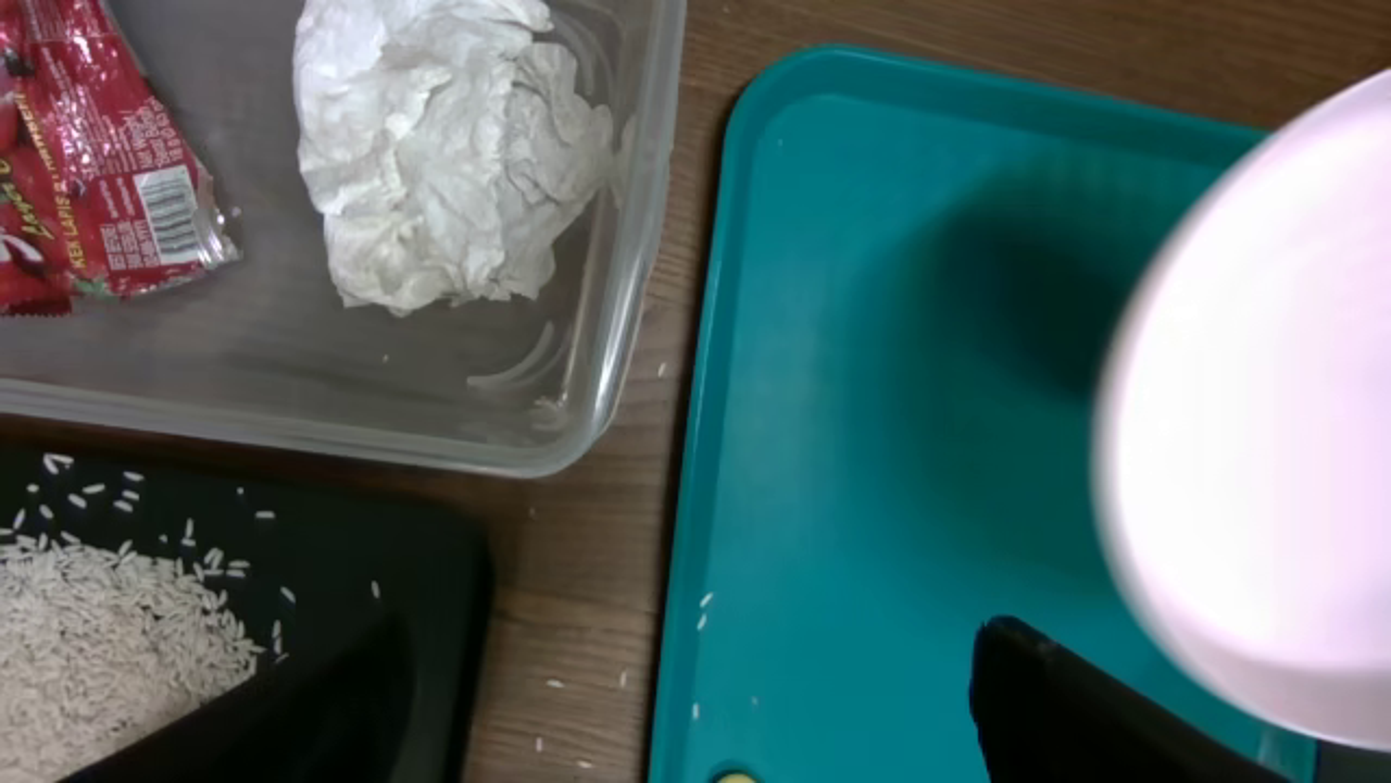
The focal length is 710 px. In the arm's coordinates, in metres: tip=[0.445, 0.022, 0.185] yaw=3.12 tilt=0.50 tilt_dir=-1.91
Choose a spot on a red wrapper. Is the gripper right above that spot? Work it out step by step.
Red wrapper: at (109, 209)
Where the gripper would land: (613, 485)
Error right in the image ≈ -0.175 m
Error up in the image ≈ 0.097 m
Image right, in the arm's axes = (cos(yaw), sin(yaw)) = (cos(3.12), sin(3.12)) = (-1.000, 0.022)
Image up, in the arm's axes = (-sin(yaw), cos(yaw)) = (-0.022, -1.000)
Move = error right × image right + error up × image up = -0.175 × (-1.000, 0.022) + 0.097 × (-0.022, -1.000) = (0.173, -0.101) m
Target = tip + move = (0.445, 0.022) + (0.173, -0.101) = (0.618, -0.079) m
Distance to move = √(0.173² + (-0.101)²) = 0.200 m
Lined up (within 0.02 m)? 0.200 ≥ 0.02, so no
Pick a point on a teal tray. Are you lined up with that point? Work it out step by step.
Teal tray: at (953, 203)
Where the gripper would land: (613, 485)
Error right in the image ≈ 0.141 m
Error up in the image ≈ 0.120 m
Image right, in the arm's axes = (cos(yaw), sin(yaw)) = (cos(3.12), sin(3.12)) = (-1.000, 0.022)
Image up, in the arm's axes = (-sin(yaw), cos(yaw)) = (-0.022, -1.000)
Move = error right × image right + error up × image up = 0.141 × (-1.000, 0.022) + 0.120 × (-0.022, -1.000) = (-0.144, -0.117) m
Target = tip + move = (0.445, 0.022) + (-0.144, -0.117) = (0.301, -0.095) m
Distance to move = √((-0.144)² + (-0.117)²) = 0.186 m
Lined up (within 0.02 m)? 0.186 ≥ 0.02, so no
